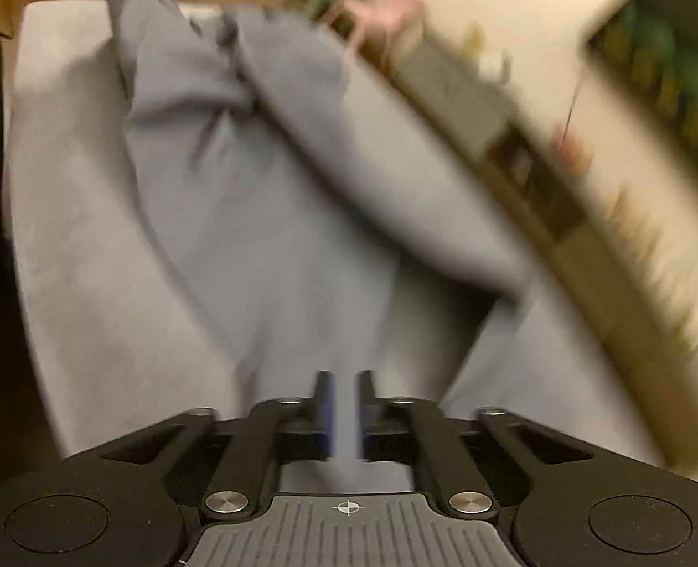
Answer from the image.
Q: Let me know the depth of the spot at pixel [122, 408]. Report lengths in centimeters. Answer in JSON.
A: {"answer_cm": 25}
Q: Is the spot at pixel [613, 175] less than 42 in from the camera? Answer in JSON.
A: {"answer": false}
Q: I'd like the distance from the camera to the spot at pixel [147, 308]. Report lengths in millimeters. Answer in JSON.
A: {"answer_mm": 302}
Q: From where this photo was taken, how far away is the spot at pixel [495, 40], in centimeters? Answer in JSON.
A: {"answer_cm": 171}
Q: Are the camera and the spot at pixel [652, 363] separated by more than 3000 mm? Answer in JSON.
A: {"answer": false}
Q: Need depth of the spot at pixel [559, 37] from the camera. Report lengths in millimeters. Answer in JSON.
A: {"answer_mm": 1497}
